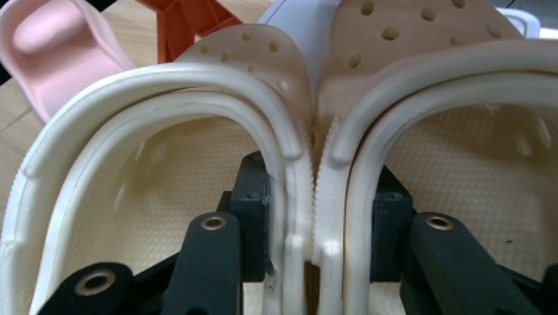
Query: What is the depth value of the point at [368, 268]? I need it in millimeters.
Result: around 78 mm
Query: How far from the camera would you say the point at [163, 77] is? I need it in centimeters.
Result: around 9 cm
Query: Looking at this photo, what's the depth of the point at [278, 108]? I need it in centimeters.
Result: around 9 cm
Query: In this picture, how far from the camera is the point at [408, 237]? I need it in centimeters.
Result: around 7 cm
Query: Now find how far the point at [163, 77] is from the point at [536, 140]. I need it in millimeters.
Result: around 139 mm
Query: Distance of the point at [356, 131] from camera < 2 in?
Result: no
